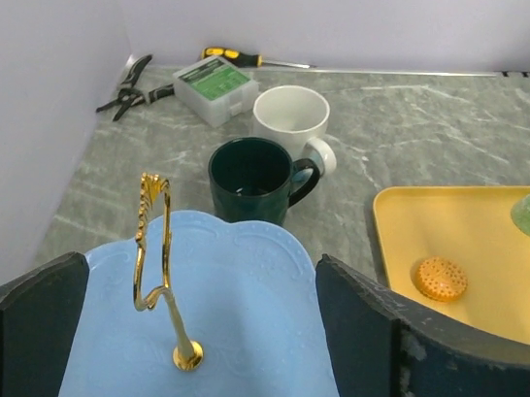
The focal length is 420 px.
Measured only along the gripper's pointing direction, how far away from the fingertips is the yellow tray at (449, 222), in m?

0.21 metres

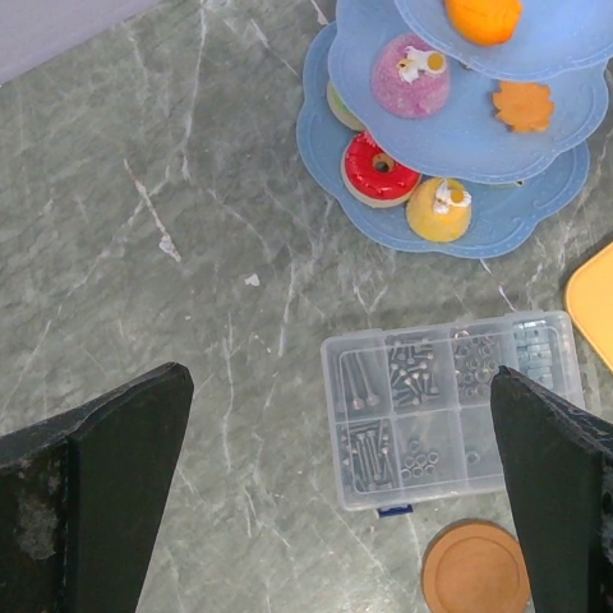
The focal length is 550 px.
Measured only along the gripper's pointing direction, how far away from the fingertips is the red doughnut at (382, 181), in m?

0.29 metres

